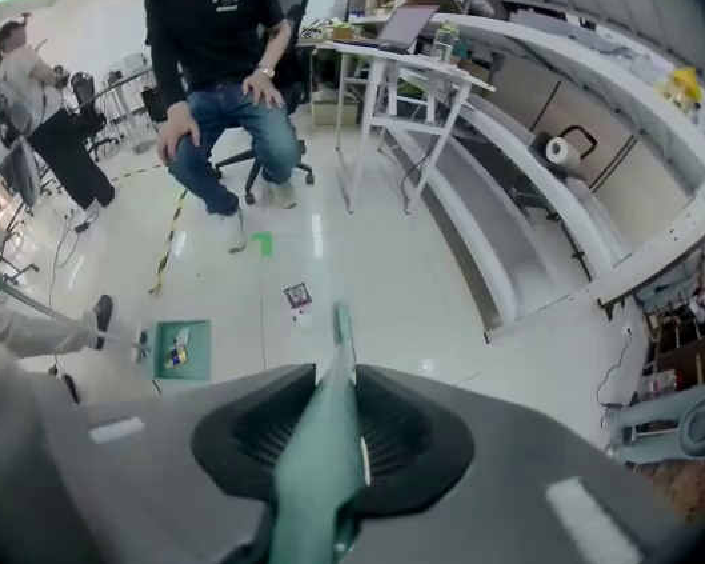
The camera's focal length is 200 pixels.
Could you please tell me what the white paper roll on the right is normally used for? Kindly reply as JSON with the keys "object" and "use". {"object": "white paper roll", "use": "wiping up spills and cleaning surfaces"}
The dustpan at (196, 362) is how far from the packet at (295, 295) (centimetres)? 47.5 cm
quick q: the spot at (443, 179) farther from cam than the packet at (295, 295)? yes
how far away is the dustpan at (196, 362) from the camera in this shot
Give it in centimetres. 61.5 cm
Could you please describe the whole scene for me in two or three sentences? This is an indoor workspace with a pale, shiny floor, where a person in a dark top and blue jeans sits on a chair and other people are partly visible on the left. White shelving curves along the right side in this wide-angle view, near a small white table. In the foreground, a dark gripper holds a long green object, and some small litter lies on the floor ahead.
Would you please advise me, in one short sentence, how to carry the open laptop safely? Please close its lid gently and carry it level with support from underneath.
